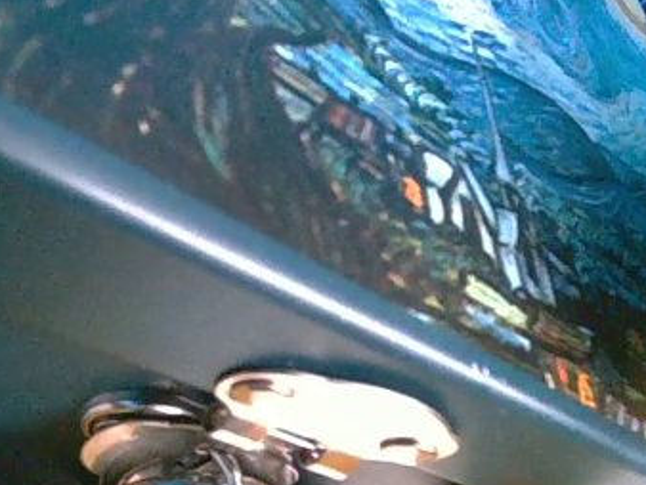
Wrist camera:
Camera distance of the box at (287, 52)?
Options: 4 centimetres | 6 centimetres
6 centimetres

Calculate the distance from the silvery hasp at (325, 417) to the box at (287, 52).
3 centimetres

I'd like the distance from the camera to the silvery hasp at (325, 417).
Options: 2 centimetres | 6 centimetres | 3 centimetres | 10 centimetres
6 centimetres

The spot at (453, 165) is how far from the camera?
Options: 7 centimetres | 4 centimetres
7 centimetres

